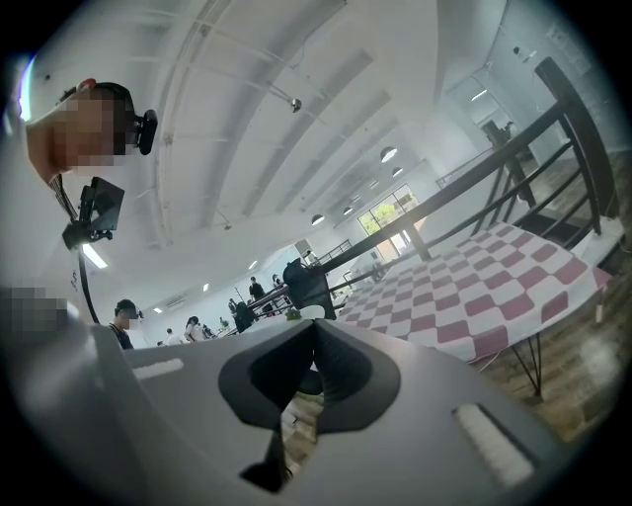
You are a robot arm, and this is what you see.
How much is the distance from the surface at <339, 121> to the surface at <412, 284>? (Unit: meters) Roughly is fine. Just about 4.60 meters.
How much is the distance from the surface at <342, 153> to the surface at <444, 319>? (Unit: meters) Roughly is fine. Just about 5.57 meters.
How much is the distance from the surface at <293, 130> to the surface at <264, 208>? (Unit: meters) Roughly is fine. Just about 2.93 meters.
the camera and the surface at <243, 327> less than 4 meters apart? Yep.
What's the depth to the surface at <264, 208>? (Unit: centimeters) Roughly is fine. That's 535 centimeters.
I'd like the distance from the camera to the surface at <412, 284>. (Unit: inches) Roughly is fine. I'd estimate 27 inches.
